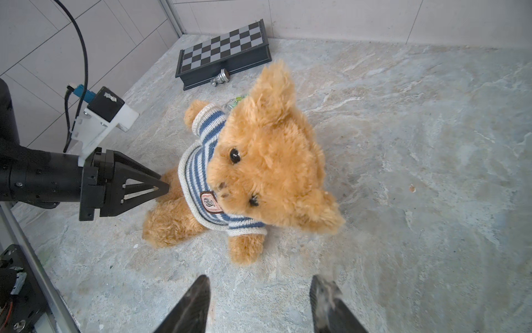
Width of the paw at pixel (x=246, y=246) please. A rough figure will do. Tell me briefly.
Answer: About 4 cm across.
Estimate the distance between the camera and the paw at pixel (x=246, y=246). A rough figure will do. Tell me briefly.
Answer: Maybe 23 cm.
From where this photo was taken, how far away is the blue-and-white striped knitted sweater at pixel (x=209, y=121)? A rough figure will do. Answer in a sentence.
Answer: The camera is 21 cm from the blue-and-white striped knitted sweater at pixel (x=209, y=121).
